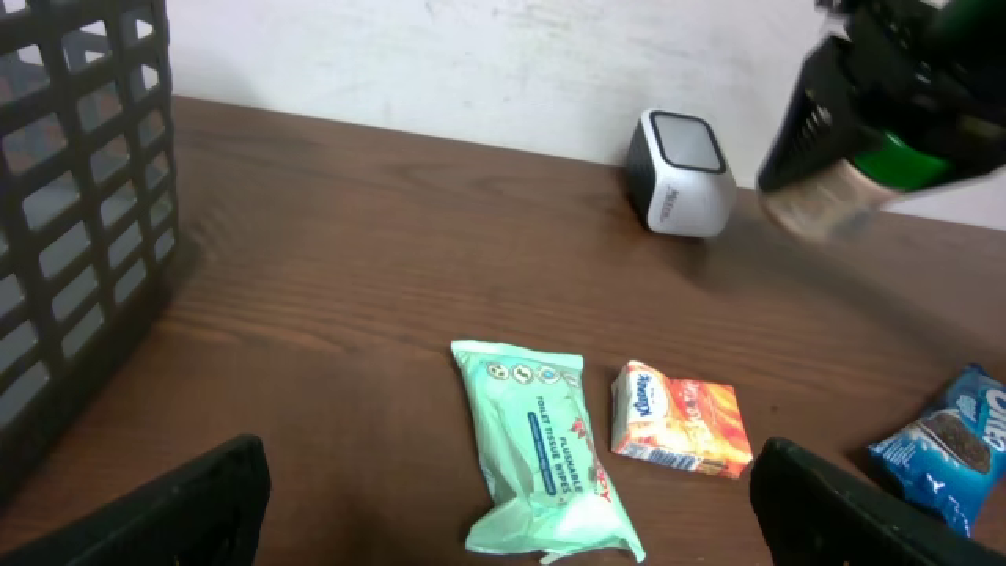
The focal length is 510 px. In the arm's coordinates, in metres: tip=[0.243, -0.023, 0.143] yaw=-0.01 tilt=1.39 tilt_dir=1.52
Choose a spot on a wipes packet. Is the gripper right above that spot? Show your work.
Wipes packet: at (557, 516)
Spot straight below the gripper: below the picture
Gap right in the picture ≈ 0.052 m
Gap up in the picture ≈ 0.067 m
Picture right, in the arm's axes = (cos(yaw), sin(yaw)) = (cos(-0.01), sin(-0.01)) = (1.000, -0.010)
Picture up, in the arm's axes = (-sin(yaw), cos(yaw)) = (0.010, 1.000)
Move = gap right × picture right + gap up × picture up = 0.052 × (1.000, -0.010) + 0.067 × (0.010, 1.000) = (0.053, 0.066) m
Goal = tip + move = (0.243, -0.023) + (0.053, 0.066) = (0.296, 0.043) m
Distance to move = √(0.053² + 0.066²) = 0.085 m
Lined up (within 0.02 m)? 0.085 ≥ 0.02, so no
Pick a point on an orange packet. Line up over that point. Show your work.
Orange packet: at (679, 425)
Spot straight below the gripper: below the picture
Gap right in the picture ≈ 0.127 m
Gap up in the picture ≈ 0.126 m
Picture right, in the arm's axes = (cos(yaw), sin(yaw)) = (cos(-0.01), sin(-0.01)) = (1.000, -0.010)
Picture up, in the arm's axes = (-sin(yaw), cos(yaw)) = (0.010, 1.000)
Move = gap right × picture right + gap up × picture up = 0.127 × (1.000, -0.010) + 0.126 × (0.010, 1.000) = (0.128, 0.125) m
Goal = tip + move = (0.243, -0.023) + (0.128, 0.125) = (0.371, 0.102) m
Distance to move = √(0.128² + 0.125²) = 0.179 m
Already lined up (within 0.02 m)? 0.179 ≥ 0.02, so no
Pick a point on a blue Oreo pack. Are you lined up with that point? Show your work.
Blue Oreo pack: at (940, 456)
Spot straight below the gripper: below the picture
Gap right in the picture ≈ 0.294 m
Gap up in the picture ≈ 0.127 m
Picture right, in the arm's axes = (cos(yaw), sin(yaw)) = (cos(-0.01), sin(-0.01)) = (1.000, -0.010)
Picture up, in the arm's axes = (-sin(yaw), cos(yaw)) = (0.010, 1.000)
Move = gap right × picture right + gap up × picture up = 0.294 × (1.000, -0.010) + 0.127 × (0.010, 1.000) = (0.295, 0.124) m
Goal = tip + move = (0.243, -0.023) + (0.295, 0.124) = (0.538, 0.101) m
Distance to move = √(0.295² + 0.124²) = 0.320 m
Lined up (within 0.02 m)? 0.320 ≥ 0.02, so no
